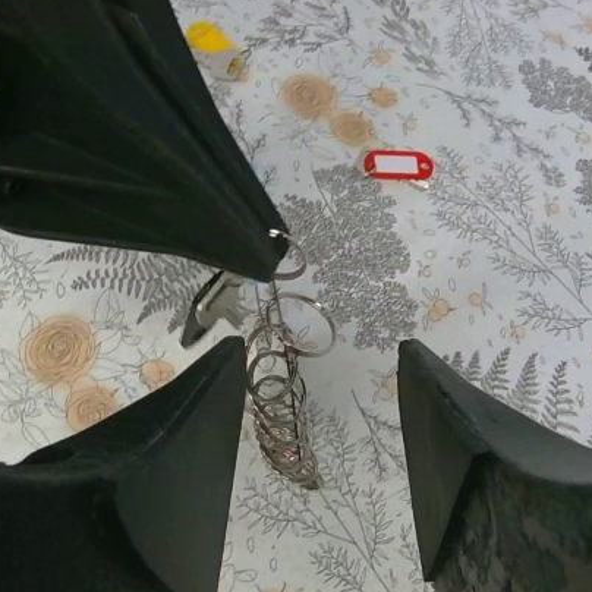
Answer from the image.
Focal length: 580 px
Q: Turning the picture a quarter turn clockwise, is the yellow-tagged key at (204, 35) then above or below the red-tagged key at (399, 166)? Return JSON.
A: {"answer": "above"}
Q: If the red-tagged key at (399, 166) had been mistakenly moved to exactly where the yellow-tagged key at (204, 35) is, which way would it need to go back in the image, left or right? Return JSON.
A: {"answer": "right"}
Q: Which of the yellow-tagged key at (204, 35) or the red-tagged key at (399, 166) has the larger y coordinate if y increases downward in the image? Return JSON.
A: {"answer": "the red-tagged key"}
